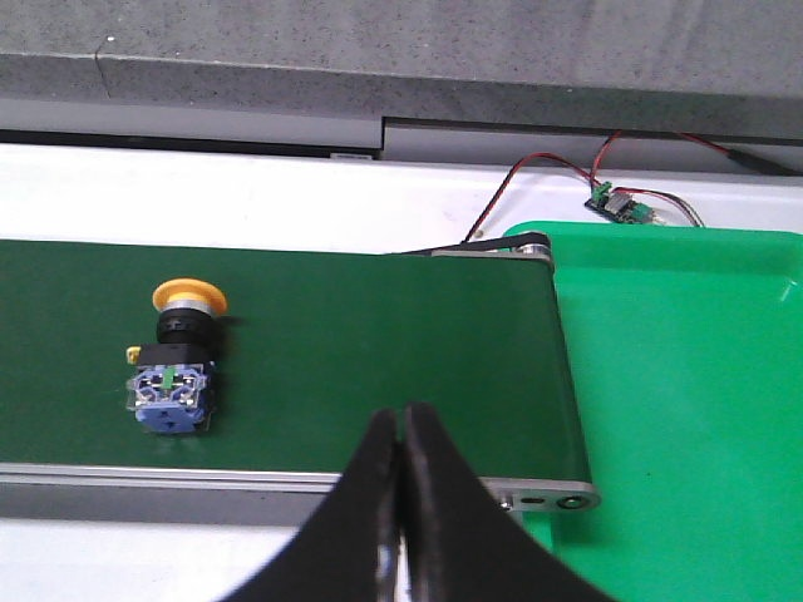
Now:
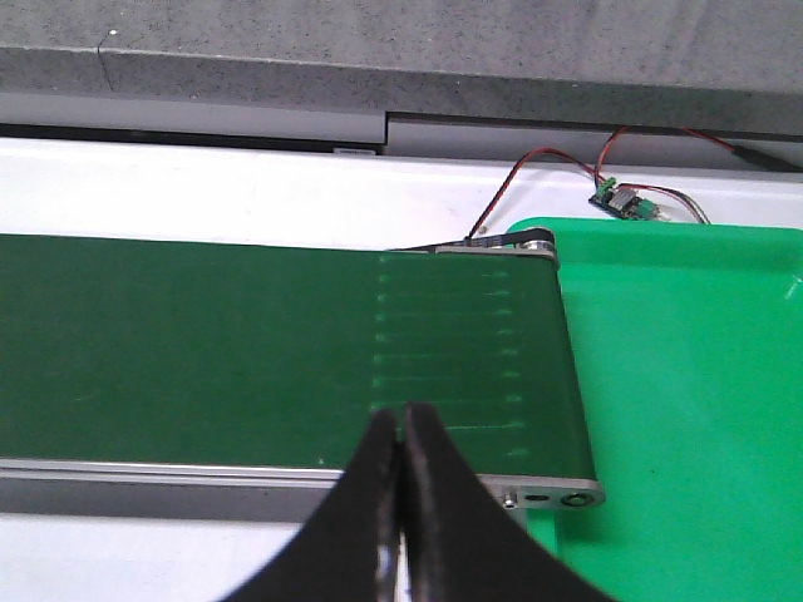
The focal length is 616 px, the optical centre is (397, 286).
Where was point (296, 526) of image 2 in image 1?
[296, 527]
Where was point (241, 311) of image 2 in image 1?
[238, 315]
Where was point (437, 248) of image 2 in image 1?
[433, 252]
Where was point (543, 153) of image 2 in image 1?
[539, 158]
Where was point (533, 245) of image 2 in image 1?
[529, 248]
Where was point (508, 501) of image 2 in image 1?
[504, 503]
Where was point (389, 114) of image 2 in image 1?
[386, 119]
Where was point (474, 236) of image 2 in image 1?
[471, 240]
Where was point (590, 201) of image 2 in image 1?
[585, 205]
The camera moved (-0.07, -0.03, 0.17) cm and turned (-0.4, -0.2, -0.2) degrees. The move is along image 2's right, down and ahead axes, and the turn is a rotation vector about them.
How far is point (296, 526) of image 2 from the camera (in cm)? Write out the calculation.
Same point in image 1: (296, 527)
Lens distortion: small
Corrected for the turn = (296, 527) rotated by (0.4, 0.2, 0.2) degrees = (298, 522)
Parallax in y = 522 - 526 = -4 px, too small to triangulate
Depth by eye ~ 34.8 cm
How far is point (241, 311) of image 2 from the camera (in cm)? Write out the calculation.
Same point in image 1: (238, 315)
Lens distortion: small
Corrected for the turn = (238, 315) rotated by (0.4, 0.2, 0.2) degrees = (240, 310)
Parallax in x = 240 - 241 = -1 px, too small to triangulate
Depth by eye ~ 35.8 cm
